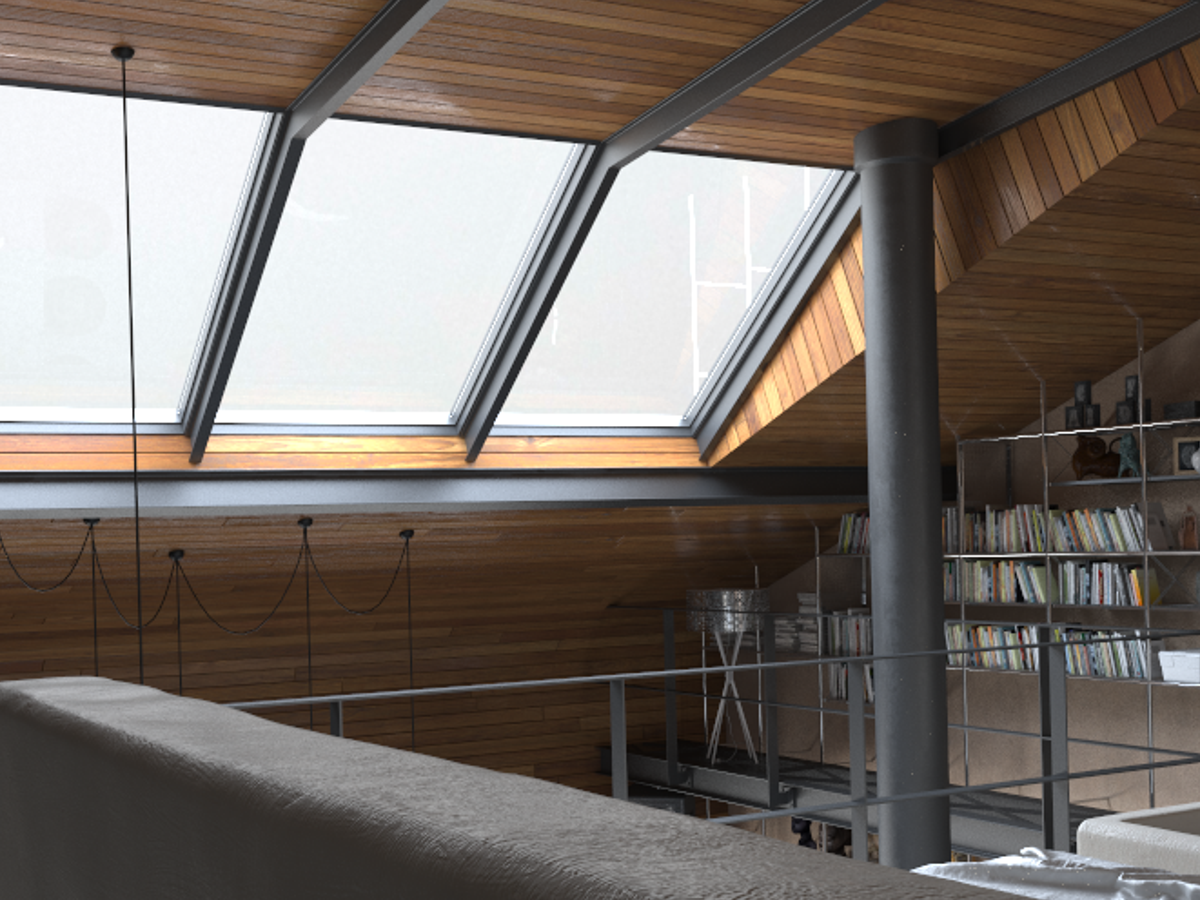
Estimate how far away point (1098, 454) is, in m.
7.541
